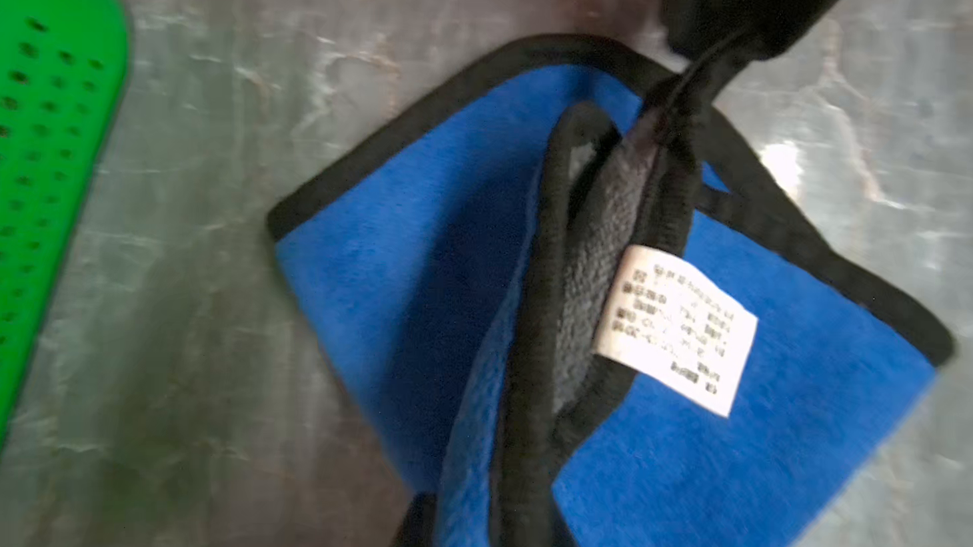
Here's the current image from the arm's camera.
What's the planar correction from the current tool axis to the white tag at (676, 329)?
Slide 4.6 centimetres right and 2.5 centimetres up.
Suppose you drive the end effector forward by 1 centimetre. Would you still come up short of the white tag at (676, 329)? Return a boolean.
True
